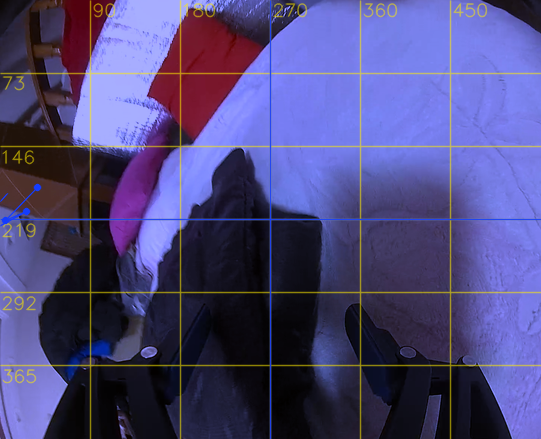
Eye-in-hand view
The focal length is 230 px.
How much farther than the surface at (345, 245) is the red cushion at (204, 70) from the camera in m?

0.452 m

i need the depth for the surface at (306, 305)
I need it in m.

0.134 m

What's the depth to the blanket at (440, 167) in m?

0.096 m

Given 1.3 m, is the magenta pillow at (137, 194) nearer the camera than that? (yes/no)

yes

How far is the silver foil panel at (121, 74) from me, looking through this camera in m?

0.640 m

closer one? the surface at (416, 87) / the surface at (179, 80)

the surface at (416, 87)

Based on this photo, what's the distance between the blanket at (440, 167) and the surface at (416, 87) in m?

0.068 m

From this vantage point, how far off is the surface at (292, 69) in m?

0.272 m

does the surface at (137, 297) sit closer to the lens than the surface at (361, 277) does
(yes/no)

no

